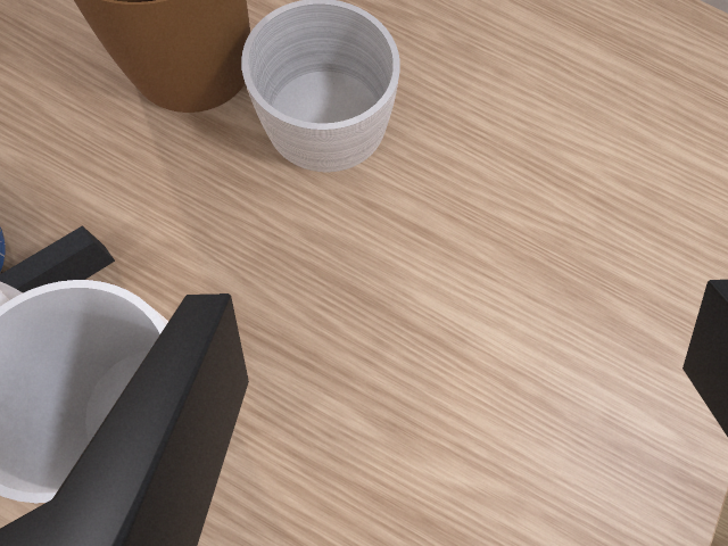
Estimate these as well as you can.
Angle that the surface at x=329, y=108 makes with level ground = 0 degrees
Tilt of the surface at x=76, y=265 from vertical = 0 degrees
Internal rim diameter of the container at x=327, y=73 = 3 in
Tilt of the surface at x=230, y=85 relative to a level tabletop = 82 degrees
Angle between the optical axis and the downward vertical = 19 degrees
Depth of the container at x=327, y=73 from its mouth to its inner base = 2 in
